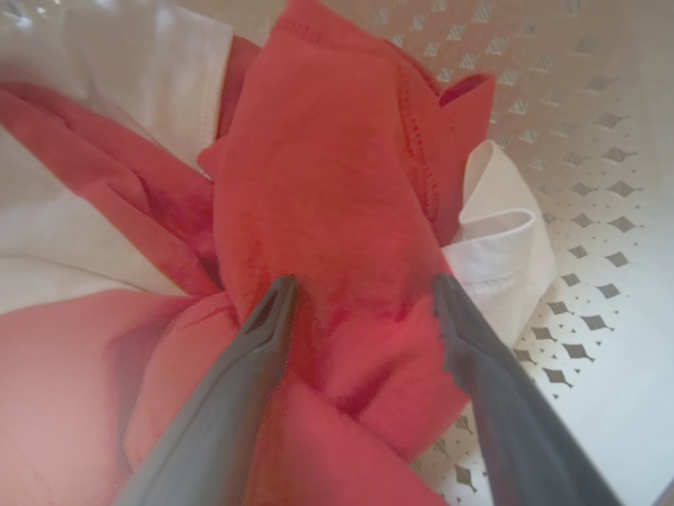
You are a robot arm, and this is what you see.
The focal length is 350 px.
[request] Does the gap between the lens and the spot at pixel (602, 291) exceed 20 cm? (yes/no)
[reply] No
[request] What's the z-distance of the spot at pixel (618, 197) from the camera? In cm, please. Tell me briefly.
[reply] Depth: 10.0 cm.
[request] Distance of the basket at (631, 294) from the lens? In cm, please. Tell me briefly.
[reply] About 10.5 cm.
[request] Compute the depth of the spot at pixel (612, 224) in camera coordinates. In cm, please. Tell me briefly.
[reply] 10.5 cm from the camera.
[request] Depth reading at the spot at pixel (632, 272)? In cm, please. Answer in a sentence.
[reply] I'd say 10.3 cm.
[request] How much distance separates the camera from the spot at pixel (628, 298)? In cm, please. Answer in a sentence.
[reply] It's about 10.6 cm away.
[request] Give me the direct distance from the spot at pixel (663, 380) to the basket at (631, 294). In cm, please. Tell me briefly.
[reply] Around 2.8 cm.
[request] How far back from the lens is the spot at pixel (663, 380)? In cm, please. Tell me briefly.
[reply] Approximately 9.5 cm.
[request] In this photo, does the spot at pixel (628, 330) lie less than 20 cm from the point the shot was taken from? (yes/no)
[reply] Yes
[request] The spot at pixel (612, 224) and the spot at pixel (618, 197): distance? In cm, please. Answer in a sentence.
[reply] My estimate is 1.0 cm.
